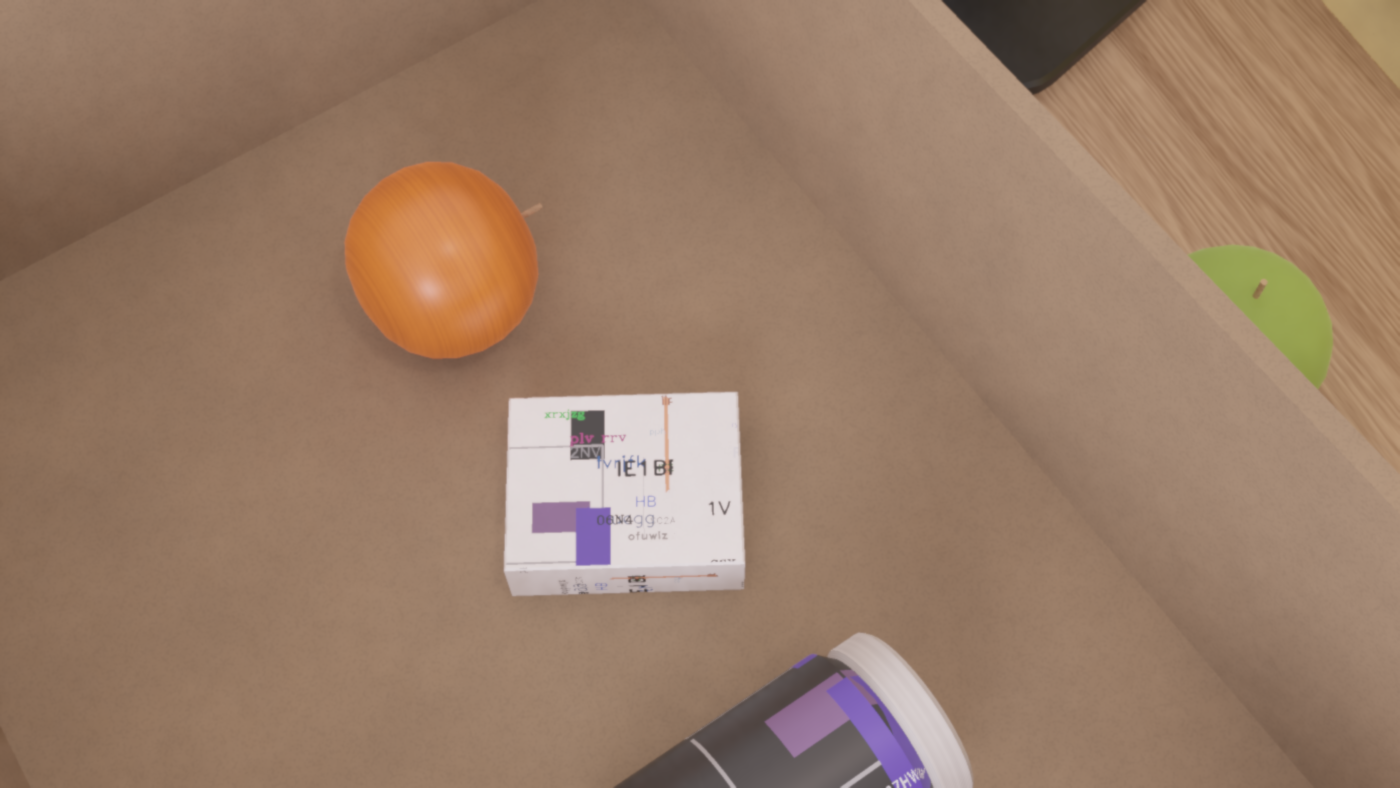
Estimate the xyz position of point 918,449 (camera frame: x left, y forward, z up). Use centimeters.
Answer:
(-8.7, 64.2, -2.2)

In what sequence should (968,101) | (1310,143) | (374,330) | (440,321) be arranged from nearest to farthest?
(968,101) → (440,321) → (374,330) → (1310,143)

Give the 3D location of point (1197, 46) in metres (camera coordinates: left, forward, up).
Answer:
(-0.228, 0.739, 0.159)

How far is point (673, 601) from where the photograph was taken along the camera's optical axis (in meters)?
0.614

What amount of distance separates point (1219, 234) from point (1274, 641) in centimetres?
21.3

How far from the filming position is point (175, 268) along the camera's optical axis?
68.4 cm

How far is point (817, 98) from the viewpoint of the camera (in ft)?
2.084

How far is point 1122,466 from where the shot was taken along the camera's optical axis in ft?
1.891

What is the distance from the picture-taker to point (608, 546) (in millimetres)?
594

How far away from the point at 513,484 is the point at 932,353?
182mm

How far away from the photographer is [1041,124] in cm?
50.9

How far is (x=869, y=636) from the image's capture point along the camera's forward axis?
54.8 centimetres

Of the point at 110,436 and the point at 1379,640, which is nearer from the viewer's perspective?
the point at 1379,640

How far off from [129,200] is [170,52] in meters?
0.081

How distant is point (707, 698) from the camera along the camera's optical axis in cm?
59.7

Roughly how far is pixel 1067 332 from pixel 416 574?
0.261 metres

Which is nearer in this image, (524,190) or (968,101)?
(968,101)

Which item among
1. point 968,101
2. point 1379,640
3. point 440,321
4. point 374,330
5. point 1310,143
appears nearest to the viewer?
point 1379,640

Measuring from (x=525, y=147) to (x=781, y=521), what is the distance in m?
0.209

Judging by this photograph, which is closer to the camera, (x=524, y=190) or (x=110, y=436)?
(x=110, y=436)

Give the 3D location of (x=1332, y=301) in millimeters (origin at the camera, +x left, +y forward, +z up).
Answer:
(-266, 677, 39)

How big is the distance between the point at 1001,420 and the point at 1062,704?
11.7cm

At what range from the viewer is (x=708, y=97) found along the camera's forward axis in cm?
72.2
